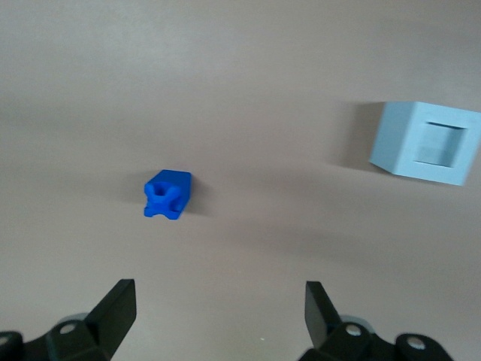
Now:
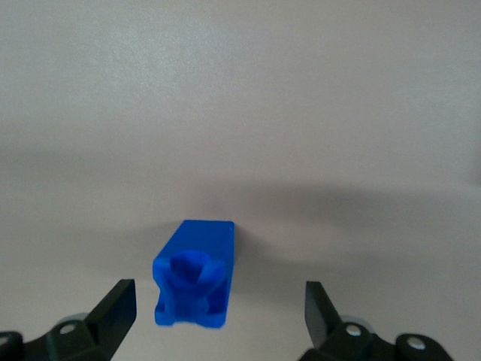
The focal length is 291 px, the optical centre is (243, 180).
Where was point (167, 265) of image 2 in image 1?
[151, 186]
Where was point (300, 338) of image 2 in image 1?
[226, 244]
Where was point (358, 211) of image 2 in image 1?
[263, 172]
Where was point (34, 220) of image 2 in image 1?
[72, 163]
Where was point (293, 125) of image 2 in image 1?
[228, 120]
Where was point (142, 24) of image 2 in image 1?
[144, 54]
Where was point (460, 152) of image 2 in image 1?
[320, 143]
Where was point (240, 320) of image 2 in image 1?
[192, 231]
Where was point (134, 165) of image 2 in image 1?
[135, 134]
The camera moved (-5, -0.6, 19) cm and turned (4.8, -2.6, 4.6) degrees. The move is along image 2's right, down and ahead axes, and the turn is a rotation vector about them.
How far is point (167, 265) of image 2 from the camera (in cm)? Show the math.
In image 1: (151, 186)
Lens distortion: small
Without the rotation = (151, 186) rotated by (-4.8, 2.6, -4.6) degrees = (167, 217)
Shift in y = 217 - 265 = -48 px
Pixels from centre = 217 - 180 = 37 px
Depth = (focal length * move down - pixels from centre * move ahead) / shift = (291 * (-0.6) - 37 * 19) / (-48) = (-174.6 - 703) / (-48) = -877.6 / (-48) = 18.3 cm
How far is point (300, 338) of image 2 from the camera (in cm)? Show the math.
In image 1: (226, 244)
Lens distortion: small
Without the rotation = (226, 244) rotated by (-4.8, 2.6, -4.6) degrees = (245, 271)
Shift in y = 271 - 338 = -67 px
Pixels from centre = 271 - 180 = 91 px
Depth = (focal length * move down - pixels from centre * move ahead) / shift = (291 * (-0.6) - 91 * 19) / (-67) = (-174.6 - 1729) / (-67) = -1903.6 / (-67) = 28.4 cm
